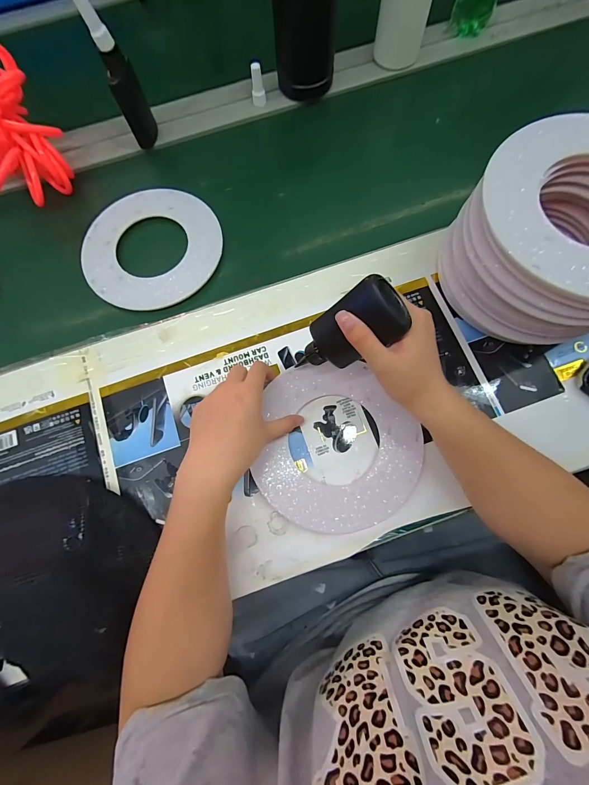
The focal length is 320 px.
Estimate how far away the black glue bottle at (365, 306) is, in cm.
30.5
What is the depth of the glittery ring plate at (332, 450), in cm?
36.4
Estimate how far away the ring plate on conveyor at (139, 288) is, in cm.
45.1
